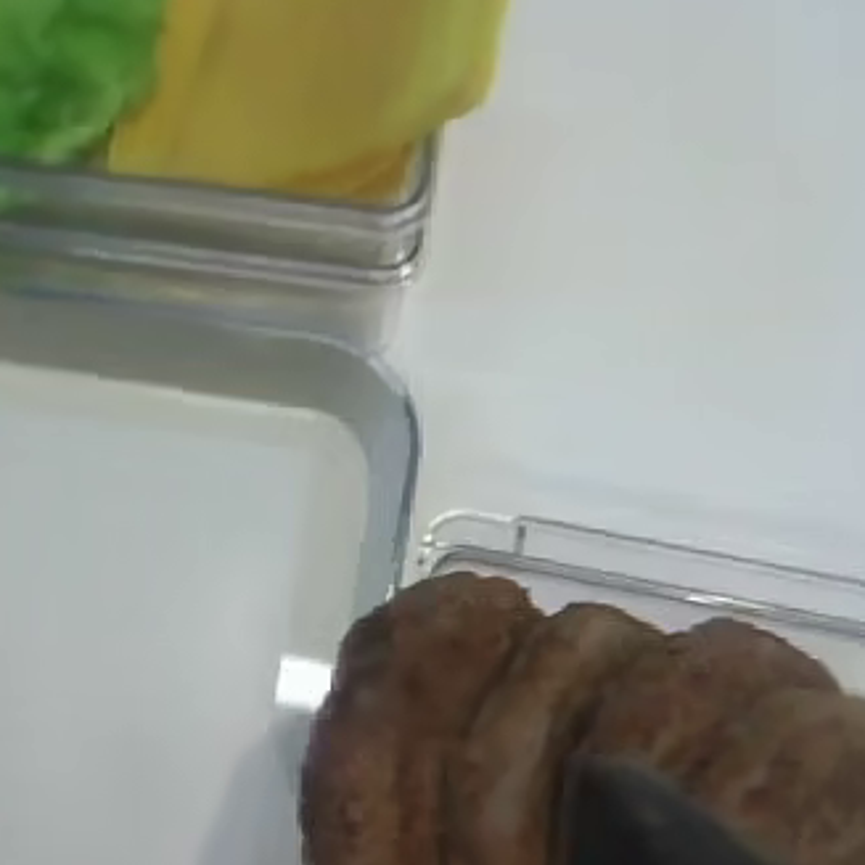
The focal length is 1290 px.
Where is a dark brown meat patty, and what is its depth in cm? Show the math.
Location: (665, 712)
Edge pixels: (665, 638), (721, 731)
Size in the image = sqrt((721 - 665)^2 + (731 - 638)^2) = 109 px
Real size: about 2.0 cm
Depth = focal length * real size / size in the image = 1290 * 2.0 / 109 = 23.7 cm
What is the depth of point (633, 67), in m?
0.360
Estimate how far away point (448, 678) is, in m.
0.243
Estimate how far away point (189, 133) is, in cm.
31.3
